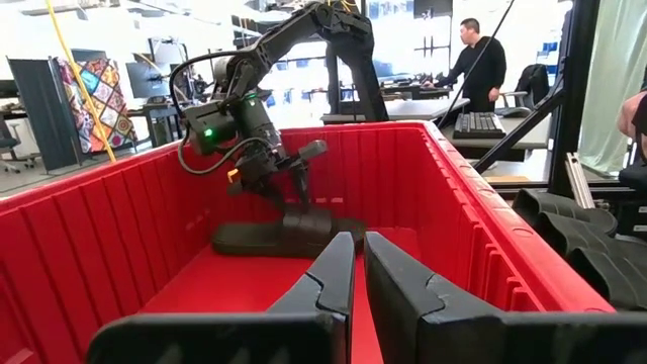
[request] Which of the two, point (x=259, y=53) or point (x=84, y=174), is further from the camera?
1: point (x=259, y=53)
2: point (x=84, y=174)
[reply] 1
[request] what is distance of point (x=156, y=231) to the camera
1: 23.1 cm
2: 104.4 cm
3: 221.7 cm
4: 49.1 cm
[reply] 4
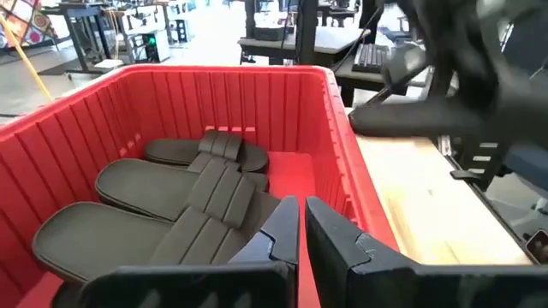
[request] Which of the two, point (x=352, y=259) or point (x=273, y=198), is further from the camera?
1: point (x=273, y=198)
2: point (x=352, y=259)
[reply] 1
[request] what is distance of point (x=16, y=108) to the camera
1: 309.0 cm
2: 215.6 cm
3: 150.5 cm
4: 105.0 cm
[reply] 1
